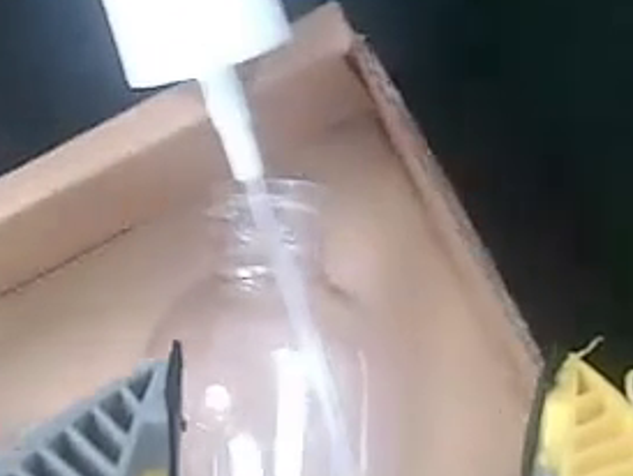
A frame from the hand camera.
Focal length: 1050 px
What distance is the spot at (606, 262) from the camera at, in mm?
It's about 202 millimeters away.
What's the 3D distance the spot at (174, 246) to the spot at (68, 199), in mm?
Around 49 millimeters, point to point.
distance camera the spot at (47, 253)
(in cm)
Roughly 19.4 centimeters from the viewpoint.
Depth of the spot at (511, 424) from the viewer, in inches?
That's 7.7 inches.
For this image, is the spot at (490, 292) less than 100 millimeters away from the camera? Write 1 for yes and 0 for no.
0
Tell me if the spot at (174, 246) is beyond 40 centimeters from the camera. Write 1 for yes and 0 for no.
0
